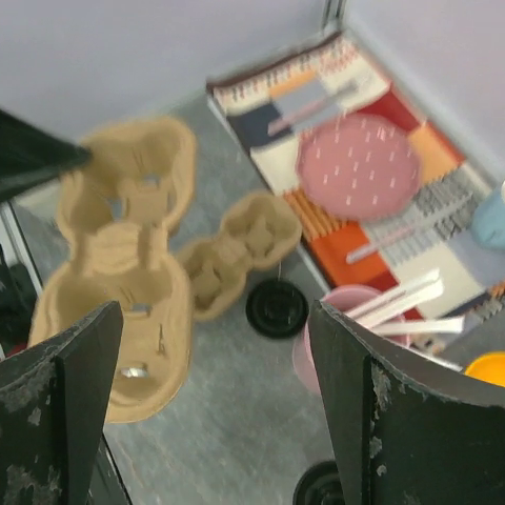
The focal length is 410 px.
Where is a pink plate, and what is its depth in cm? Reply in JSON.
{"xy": [359, 163], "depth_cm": 67.0}
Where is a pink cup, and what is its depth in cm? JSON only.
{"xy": [346, 297], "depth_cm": 46.1}
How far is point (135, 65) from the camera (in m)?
0.719
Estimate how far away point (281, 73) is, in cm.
76.7
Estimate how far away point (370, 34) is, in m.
0.785
